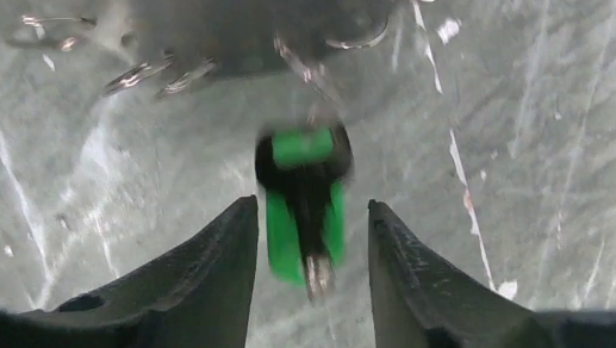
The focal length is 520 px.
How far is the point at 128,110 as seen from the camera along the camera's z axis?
0.163m

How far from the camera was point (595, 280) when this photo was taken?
0.238 meters

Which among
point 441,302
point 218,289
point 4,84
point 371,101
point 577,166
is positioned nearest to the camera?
point 441,302

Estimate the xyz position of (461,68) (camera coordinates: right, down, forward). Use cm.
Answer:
(5.4, -3.7, 17.7)

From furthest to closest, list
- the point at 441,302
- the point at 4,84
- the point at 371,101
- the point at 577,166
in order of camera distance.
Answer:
the point at 577,166 > the point at 371,101 > the point at 4,84 > the point at 441,302

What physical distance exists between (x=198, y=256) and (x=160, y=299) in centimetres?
2.0

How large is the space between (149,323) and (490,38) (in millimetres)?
151

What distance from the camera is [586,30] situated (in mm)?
179

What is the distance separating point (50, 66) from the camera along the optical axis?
0.501ft

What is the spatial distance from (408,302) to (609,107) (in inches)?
6.44

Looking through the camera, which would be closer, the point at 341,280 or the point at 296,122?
the point at 296,122

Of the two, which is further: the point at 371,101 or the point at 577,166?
the point at 577,166

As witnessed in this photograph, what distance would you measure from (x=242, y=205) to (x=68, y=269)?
0.085m

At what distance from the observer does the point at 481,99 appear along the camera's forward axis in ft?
0.603

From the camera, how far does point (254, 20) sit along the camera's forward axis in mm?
157

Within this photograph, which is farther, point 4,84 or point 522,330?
point 4,84

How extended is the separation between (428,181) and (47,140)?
0.432ft

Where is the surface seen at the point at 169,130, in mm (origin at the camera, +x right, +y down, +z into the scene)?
(-44, -14, 168)

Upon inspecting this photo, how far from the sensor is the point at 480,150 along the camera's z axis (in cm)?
19.3

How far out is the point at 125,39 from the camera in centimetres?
15.3

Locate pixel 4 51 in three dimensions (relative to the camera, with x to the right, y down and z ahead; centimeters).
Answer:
(-8.7, -3.5, 14.9)

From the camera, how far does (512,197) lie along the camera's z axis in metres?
0.206

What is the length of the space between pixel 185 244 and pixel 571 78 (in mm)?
156
